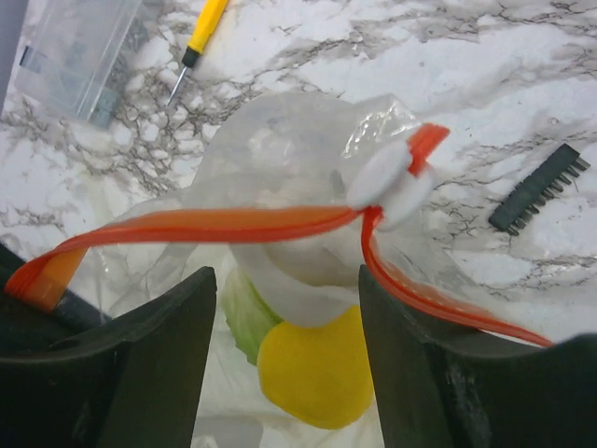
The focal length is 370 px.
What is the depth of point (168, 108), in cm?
41.5
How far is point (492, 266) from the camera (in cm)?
28.3
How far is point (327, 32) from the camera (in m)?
0.35
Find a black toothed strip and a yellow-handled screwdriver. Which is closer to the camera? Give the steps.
Black toothed strip: pixel (540, 187), depth ~ 27.0 cm
Yellow-handled screwdriver: pixel (201, 32), depth ~ 39.1 cm
Comparison: 27.0 < 39.1
Closer to the camera: black toothed strip
